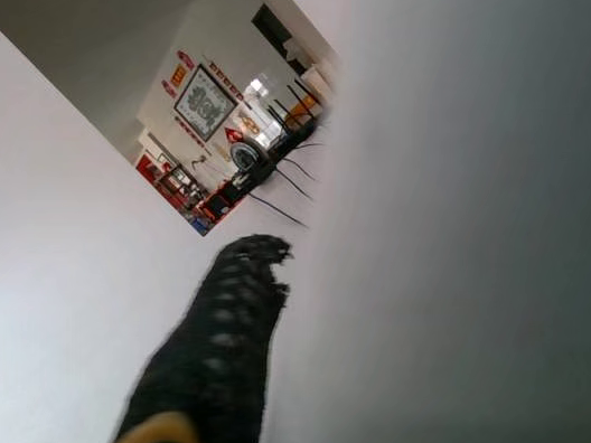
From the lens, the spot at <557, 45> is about 8.8 cm away.
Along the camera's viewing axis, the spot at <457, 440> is 6.7 cm out.
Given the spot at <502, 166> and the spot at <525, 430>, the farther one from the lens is the spot at <502, 166>.
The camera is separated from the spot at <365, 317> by 6.8 cm.
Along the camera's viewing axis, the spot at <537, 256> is 8.7 cm out.
